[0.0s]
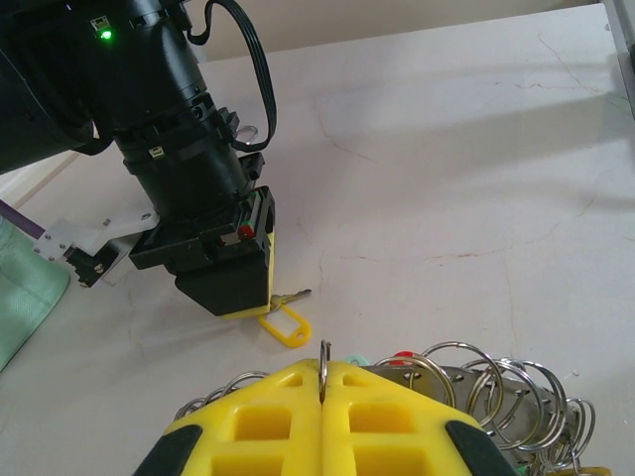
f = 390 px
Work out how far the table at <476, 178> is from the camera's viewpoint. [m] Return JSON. {"answer_m": 0.330}
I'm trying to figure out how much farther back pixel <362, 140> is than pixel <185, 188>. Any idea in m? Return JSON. {"answer_m": 0.207}
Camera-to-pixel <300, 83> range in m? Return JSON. {"answer_m": 0.563}
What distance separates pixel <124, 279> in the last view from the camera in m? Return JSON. {"answer_m": 0.366}
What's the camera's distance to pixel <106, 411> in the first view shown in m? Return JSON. {"answer_m": 0.272}
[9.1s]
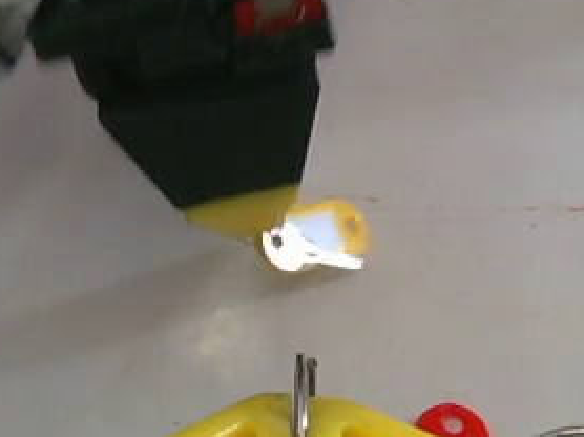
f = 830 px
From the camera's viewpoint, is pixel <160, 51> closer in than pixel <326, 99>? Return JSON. {"answer": true}
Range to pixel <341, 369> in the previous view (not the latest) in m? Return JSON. {"answer_m": 0.084}
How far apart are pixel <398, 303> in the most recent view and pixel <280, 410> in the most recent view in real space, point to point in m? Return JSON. {"answer_m": 0.194}
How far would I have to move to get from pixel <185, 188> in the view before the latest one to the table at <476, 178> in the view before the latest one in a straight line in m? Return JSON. {"answer_m": 0.240}
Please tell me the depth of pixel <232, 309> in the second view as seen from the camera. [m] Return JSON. {"answer_m": 0.292}
